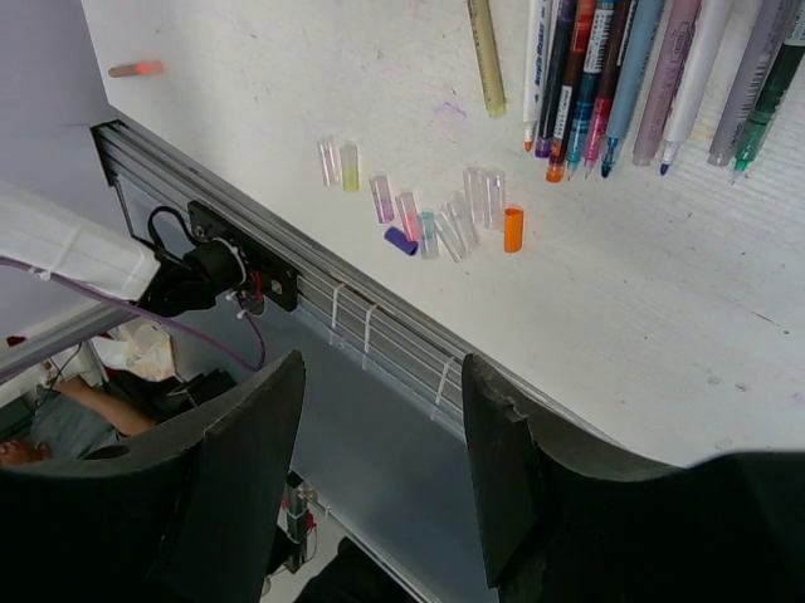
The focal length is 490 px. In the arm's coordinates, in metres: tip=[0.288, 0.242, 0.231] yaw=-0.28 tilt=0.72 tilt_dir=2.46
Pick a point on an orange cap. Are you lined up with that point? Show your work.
Orange cap: at (516, 216)
Going straight down, the gripper lands at: (626, 169)
Gap right in the image ≈ -0.062 m
Gap up in the image ≈ -0.047 m
Image right, in the arm's axes = (cos(yaw), sin(yaw)) = (cos(-0.28), sin(-0.28)) = (0.961, -0.276)
Image up, in the arm's axes = (-sin(yaw), cos(yaw)) = (0.276, 0.961)
Move = gap right · image right + gap up · image up = -0.062 · (0.961, -0.276) + (-0.047) · (0.276, 0.961) = (-0.073, -0.028) m
New position = tip + move = (0.288, 0.242) + (-0.073, -0.028) = (0.215, 0.214) m
Length of the move = √((-0.073)² + (-0.028)²) = 0.078 m
Lined up (within 0.02 m)? 0.078 ≥ 0.02, so no
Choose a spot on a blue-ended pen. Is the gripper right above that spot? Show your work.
Blue-ended pen: at (630, 72)
Going straight down, the gripper lands at: (626, 169)
Gap right in the image ≈ -0.008 m
Gap up in the image ≈ 0.054 m
Image right, in the arm's axes = (cos(yaw), sin(yaw)) = (cos(-0.28), sin(-0.28)) = (0.961, -0.276)
Image up, in the arm's axes = (-sin(yaw), cos(yaw)) = (0.276, 0.961)
Move = gap right · image right + gap up · image up = -0.008 · (0.961, -0.276) + 0.054 · (0.276, 0.961) = (0.007, 0.054) m
New position = tip + move = (0.288, 0.242) + (0.007, 0.054) = (0.295, 0.296) m
Length of the move = √(0.007² + 0.054²) = 0.054 m
Lined up (within 0.02 m)? 0.054 ≥ 0.02, so no
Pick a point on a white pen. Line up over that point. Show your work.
White pen: at (711, 25)
Going straight down, the gripper lands at: (626, 169)
Gap right in the image ≈ 0.023 m
Gap up in the image ≈ 0.077 m
Image right, in the arm's axes = (cos(yaw), sin(yaw)) = (cos(-0.28), sin(-0.28)) = (0.961, -0.276)
Image up, in the arm's axes = (-sin(yaw), cos(yaw)) = (0.276, 0.961)
Move = gap right · image right + gap up · image up = 0.023 · (0.961, -0.276) + 0.077 · (0.276, 0.961) = (0.043, 0.068) m
New position = tip + move = (0.288, 0.242) + (0.043, 0.068) = (0.331, 0.310) m
Length of the move = √(0.043² + 0.068²) = 0.080 m
Lined up before the move (within 0.02 m)? 0.080 ≥ 0.02, so no
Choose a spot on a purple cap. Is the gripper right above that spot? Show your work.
Purple cap: at (395, 235)
Going straight down, the gripper lands at: (626, 169)
Gap right in the image ≈ -0.171 m
Gap up in the image ≈ -0.097 m
Image right, in the arm's axes = (cos(yaw), sin(yaw)) = (cos(-0.28), sin(-0.28)) = (0.961, -0.276)
Image up, in the arm's axes = (-sin(yaw), cos(yaw)) = (0.276, 0.961)
Move = gap right · image right + gap up · image up = -0.171 · (0.961, -0.276) + (-0.097) · (0.276, 0.961) = (-0.191, -0.046) m
New position = tip + move = (0.288, 0.242) + (-0.191, -0.046) = (0.097, 0.196) m
Length of the move = √((-0.191)² + (-0.046)²) = 0.196 m
Lined up (within 0.02 m)? 0.196 ≥ 0.02, so no
